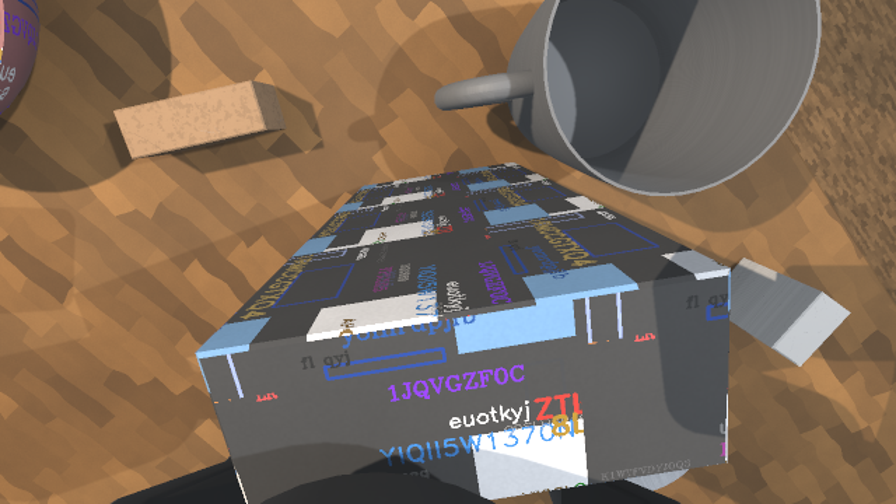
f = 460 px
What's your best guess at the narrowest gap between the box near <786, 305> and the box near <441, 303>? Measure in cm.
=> Around 13 cm.
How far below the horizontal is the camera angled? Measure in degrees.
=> Around 74 deg.
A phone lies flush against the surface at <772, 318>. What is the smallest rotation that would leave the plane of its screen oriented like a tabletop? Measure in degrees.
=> Around 90 deg.
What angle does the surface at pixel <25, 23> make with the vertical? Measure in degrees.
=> Around 21 deg.
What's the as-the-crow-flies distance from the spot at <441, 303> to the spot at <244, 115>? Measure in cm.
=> Around 19 cm.
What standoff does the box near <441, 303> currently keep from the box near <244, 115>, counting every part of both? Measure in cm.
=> Around 5 cm.
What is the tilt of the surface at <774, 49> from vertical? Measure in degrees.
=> Around 1 deg.
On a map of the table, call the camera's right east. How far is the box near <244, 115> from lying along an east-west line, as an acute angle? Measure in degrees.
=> Around 12 deg.
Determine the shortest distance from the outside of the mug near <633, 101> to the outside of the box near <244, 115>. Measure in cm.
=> Around 9 cm.
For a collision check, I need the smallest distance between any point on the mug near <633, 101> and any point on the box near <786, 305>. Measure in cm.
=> Around 11 cm.
